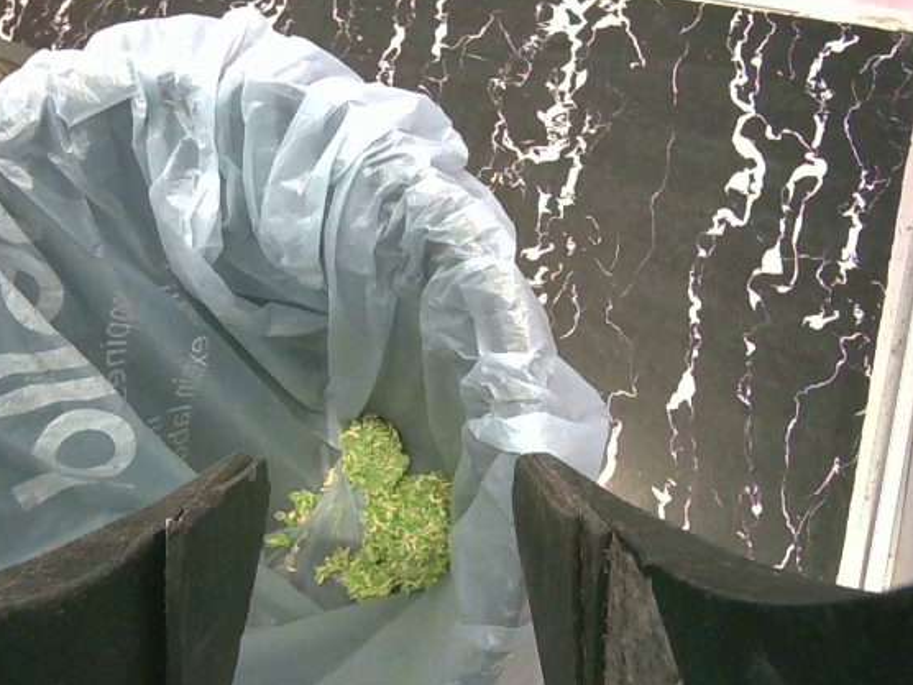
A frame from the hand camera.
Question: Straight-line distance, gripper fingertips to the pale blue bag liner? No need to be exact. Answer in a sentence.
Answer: The pale blue bag liner is located 4in from the end effector's fingertips.

